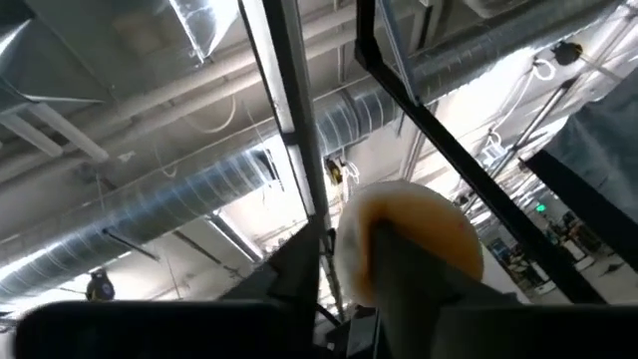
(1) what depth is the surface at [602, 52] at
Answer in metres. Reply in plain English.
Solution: The range from the camera to the surface at [602, 52] is 4.05 m.
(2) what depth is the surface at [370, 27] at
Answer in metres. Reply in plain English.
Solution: The range from the camera to the surface at [370, 27] is 0.81 m.
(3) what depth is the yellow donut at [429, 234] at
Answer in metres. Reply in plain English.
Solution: The range from the camera to the yellow donut at [429, 234] is 0.11 m.
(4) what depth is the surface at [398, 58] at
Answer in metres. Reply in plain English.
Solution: The range from the camera to the surface at [398, 58] is 0.77 m.
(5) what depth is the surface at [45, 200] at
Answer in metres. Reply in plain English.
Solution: The range from the camera to the surface at [45, 200] is 2.40 m.
